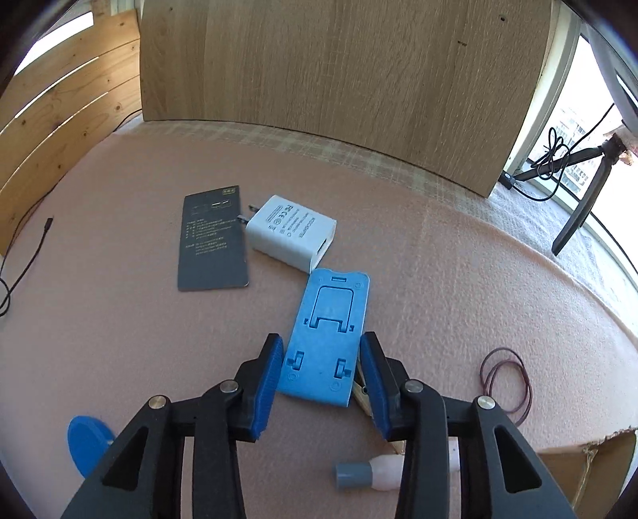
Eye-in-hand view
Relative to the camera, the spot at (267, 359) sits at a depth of 0.095 m.
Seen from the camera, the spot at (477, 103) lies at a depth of 0.154 m.
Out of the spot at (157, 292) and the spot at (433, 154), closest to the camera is the spot at (157, 292).
